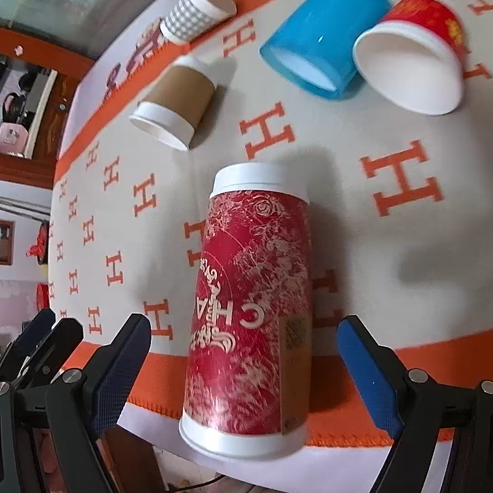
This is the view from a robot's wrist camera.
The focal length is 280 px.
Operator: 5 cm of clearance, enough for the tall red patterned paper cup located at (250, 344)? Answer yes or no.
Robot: No
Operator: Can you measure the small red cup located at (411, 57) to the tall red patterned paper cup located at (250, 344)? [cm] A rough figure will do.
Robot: About 19 cm
